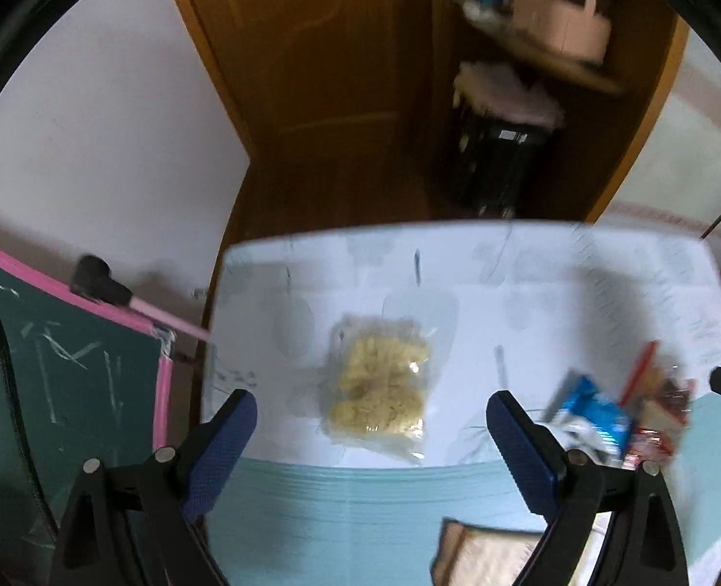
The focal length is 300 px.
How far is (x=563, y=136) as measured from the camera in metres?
0.67

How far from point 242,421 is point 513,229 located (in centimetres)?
26.7

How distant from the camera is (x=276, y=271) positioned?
0.865 feet

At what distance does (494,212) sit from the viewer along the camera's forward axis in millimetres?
1033

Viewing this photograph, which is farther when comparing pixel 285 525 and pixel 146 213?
pixel 146 213

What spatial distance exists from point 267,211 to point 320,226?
0.867ft

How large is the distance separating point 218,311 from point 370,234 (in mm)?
157

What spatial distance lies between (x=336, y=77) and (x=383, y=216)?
0.61m

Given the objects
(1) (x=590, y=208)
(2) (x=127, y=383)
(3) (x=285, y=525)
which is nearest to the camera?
(3) (x=285, y=525)

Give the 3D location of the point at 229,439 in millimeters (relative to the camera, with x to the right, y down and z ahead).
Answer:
(-42, 46, 80)

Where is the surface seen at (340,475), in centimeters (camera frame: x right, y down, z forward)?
(-1.5, 12.9, 18.2)

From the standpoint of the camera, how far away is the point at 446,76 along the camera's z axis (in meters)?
0.86

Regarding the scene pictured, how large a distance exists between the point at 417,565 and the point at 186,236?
103.4 cm

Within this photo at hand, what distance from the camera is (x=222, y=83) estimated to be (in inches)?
35.01

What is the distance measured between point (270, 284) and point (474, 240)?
186 millimetres

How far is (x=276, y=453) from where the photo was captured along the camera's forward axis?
19.4cm

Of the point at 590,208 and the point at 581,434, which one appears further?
the point at 590,208

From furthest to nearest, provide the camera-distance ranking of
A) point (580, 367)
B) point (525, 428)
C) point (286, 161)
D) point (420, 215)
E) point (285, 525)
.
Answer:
1. point (286, 161)
2. point (420, 215)
3. point (580, 367)
4. point (285, 525)
5. point (525, 428)

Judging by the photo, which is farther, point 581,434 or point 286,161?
point 286,161

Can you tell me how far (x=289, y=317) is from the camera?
241mm

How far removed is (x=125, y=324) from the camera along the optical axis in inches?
12.97

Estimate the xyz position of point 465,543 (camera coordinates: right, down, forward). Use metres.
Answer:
(0.071, 0.167, 0.138)

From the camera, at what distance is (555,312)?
0.21 metres
